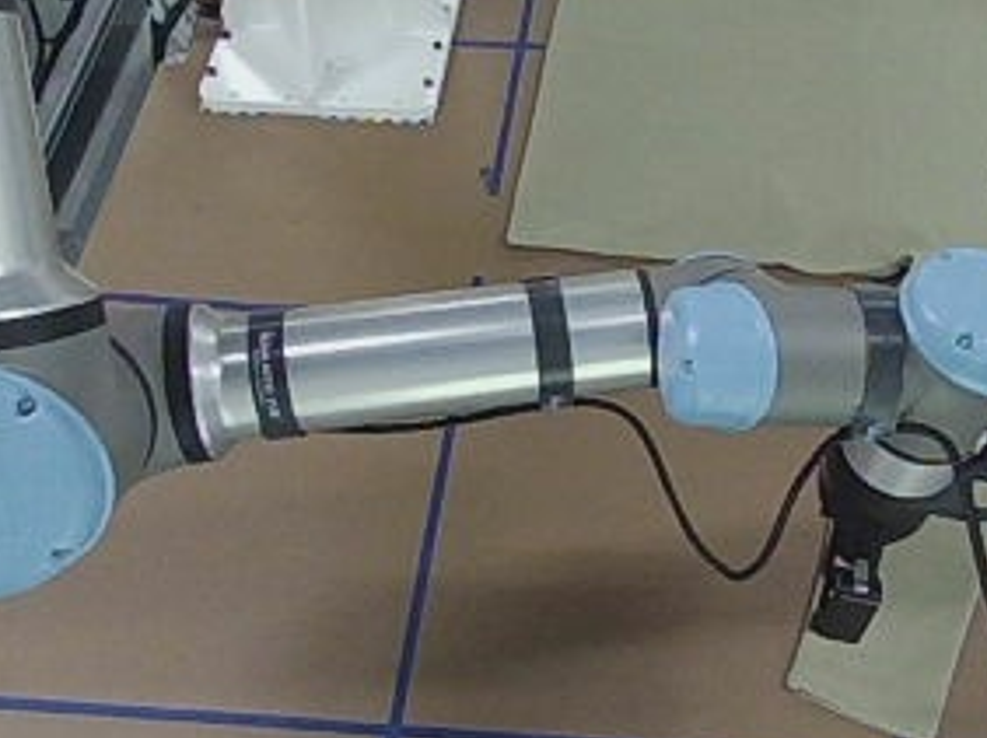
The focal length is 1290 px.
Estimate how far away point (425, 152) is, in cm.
138.6
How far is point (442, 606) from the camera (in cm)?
108.4
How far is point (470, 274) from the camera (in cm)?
129.2
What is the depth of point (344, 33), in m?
1.410
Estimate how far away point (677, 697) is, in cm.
103.8
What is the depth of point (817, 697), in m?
1.033
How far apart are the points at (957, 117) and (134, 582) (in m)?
0.956
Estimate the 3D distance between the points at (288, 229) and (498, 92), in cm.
28.6
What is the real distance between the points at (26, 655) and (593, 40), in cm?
87.2
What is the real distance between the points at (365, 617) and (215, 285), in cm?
40.1
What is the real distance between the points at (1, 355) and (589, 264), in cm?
76.3
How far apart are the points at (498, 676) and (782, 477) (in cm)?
30.5
